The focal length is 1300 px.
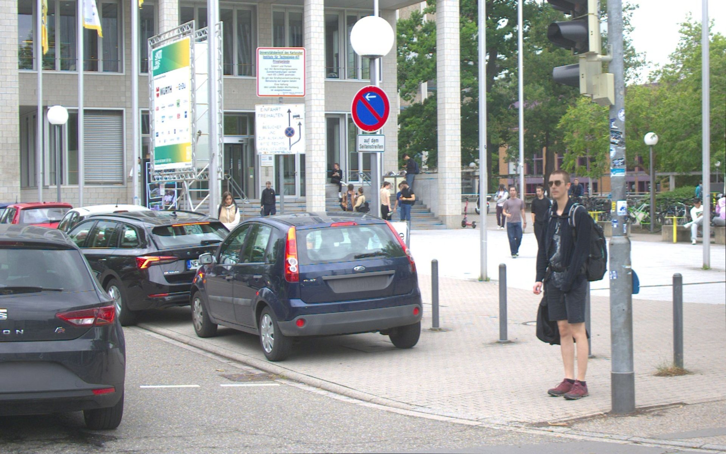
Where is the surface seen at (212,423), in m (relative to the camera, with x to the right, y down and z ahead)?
(-1.10, 1.48, 9.61)

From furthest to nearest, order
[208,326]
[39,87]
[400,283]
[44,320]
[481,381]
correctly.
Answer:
1. [39,87]
2. [208,326]
3. [400,283]
4. [481,381]
5. [44,320]

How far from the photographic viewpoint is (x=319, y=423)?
947cm

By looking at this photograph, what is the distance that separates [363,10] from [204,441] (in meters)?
45.5

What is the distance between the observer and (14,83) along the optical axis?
42.1 metres

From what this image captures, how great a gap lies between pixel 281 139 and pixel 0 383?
144 feet

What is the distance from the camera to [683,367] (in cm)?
1112

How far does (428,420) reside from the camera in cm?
966

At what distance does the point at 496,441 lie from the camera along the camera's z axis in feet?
28.5

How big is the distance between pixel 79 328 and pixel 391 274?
18.1 ft

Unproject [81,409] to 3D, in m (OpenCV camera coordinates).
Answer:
(-1.72, 1.14, 7.97)

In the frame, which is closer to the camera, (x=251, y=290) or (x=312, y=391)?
(x=312, y=391)

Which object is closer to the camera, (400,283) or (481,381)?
(481,381)

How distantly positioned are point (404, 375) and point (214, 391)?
1812 millimetres

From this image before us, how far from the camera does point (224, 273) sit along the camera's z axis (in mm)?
14729

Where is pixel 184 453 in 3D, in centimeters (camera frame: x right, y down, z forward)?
(-114, 148, 836)

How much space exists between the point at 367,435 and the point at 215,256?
247 inches

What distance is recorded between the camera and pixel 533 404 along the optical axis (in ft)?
33.2

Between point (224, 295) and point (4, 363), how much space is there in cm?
695

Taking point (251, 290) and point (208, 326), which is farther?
point (208, 326)

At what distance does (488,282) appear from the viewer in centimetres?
2521

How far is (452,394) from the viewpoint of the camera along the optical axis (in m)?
10.9

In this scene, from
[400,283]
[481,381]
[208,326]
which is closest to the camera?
[481,381]
